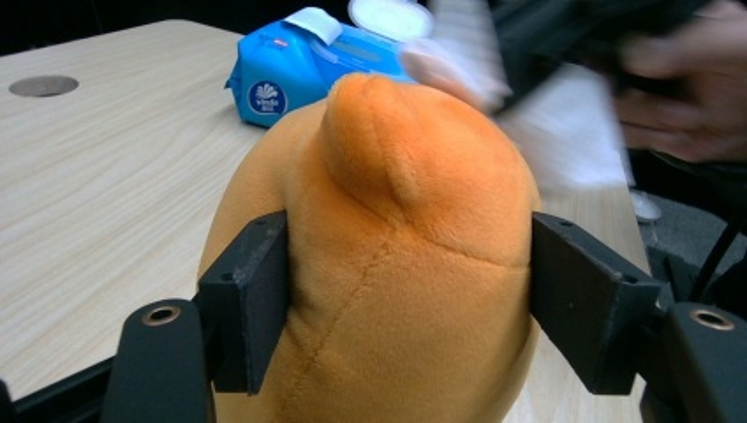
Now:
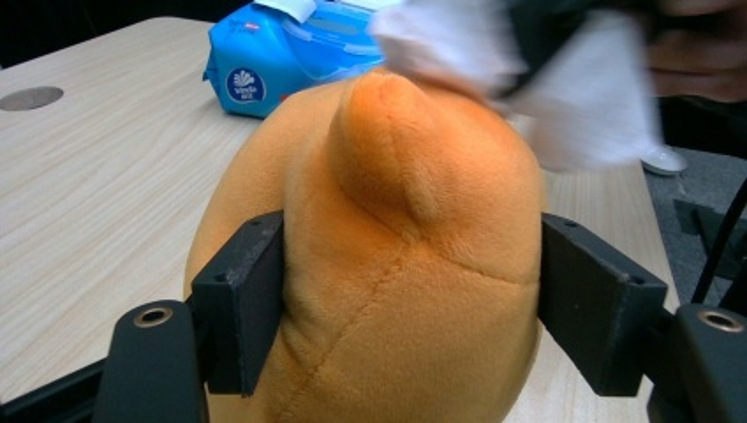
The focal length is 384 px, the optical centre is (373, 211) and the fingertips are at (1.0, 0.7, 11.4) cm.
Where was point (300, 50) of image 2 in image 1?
[325, 70]
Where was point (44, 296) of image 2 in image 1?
[57, 288]
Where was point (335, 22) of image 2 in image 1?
[360, 47]
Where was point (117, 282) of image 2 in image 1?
[132, 280]
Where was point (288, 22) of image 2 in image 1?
[315, 42]
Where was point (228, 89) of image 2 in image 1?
[249, 99]
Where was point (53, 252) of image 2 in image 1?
[66, 244]
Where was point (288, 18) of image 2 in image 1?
[315, 39]
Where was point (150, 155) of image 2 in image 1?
[167, 156]
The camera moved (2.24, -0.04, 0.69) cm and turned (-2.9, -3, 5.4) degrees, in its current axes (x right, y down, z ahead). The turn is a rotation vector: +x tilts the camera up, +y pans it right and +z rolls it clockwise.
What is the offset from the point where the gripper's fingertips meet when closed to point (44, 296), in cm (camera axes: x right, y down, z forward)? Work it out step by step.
Same point in image 1: (57, 288)
Lens distortion: small
Without the rotation = (57, 288) rotated by (2.9, 3, -5.4) degrees = (100, 292)
Shift in x = 100 − 44 = 56 px
Pixels from centre = 100 − 373 = -273 px
Depth = (focal length × move right − pixels from centre × move ahead) ÷ shift = (384 × 2.24 − (-273) × 0.69) ÷ 56 = (860.16 − (-188.37)) ÷ 56 = 1048.53 ÷ 56 = 18.7 cm
Right of the camera ≈ -16.2 cm
Down from the camera ≈ 4.2 cm
From the fingertips = (right, down, depth) − fingertips = (-16.2, 4.2, 18.7) − (1.0, 0.7, 11.4) = (-17.2, 3.5, 7.3) cm
If I closed now, would that point be between the fingertips? no
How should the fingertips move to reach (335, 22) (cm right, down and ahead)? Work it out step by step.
Same point in image 1: (360, 47)
Lens distortion: small
Without the rotation = (360, 47) rotated by (2.9, 3, -5.4) degrees = (363, 25)
Shift in x = 363 − 335 = 28 px
Pixels from centre = 363 − 373 = -10 px
Depth = (focal length × move right − pixels from centre × move ahead) ÷ shift = (384 × 2.24 − (-10) × 0.69) ÷ 28 = (860.16 − (-6.9)) ÷ 28 = 867.06 ÷ 28 = 31.0 cm
Right of the camera = (x − centre x) × depth ÷ focal length = (335 − 373) × 31.0 ÷ 384 = -3.1 cm
Down from the camera = (y − centre y) × depth ÷ focal length = (22 − 211) × 31.0 ÷ 384 = -15.3 cm
From the fingertips = (right, down, depth) − fingertips = (-3.1, -15.3, 31.0) − (1.0, 0.7, 11.4) = (-4.1, -16.0, 19.6) cm
If I closed now, would that point be between the fingertips? no
